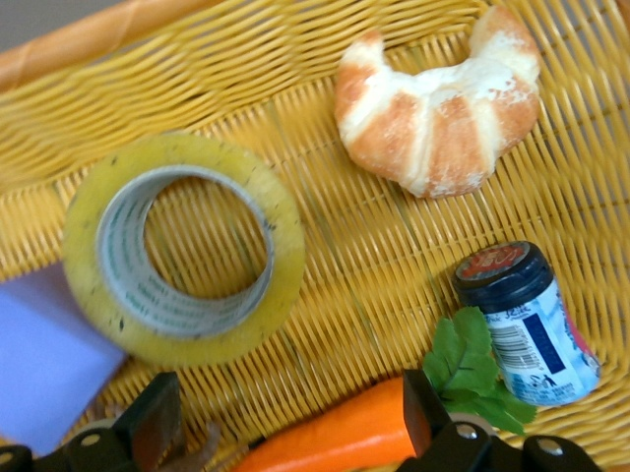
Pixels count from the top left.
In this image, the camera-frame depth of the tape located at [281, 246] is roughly 177 millimetres.
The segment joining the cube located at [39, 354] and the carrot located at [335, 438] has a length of 156 millimetres.
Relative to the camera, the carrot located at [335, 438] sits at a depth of 218 millimetres.
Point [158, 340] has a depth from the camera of 183 millimetres.
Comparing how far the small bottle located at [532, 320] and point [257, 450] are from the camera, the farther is point [257, 450].
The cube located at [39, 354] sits 167 millimetres from the camera.
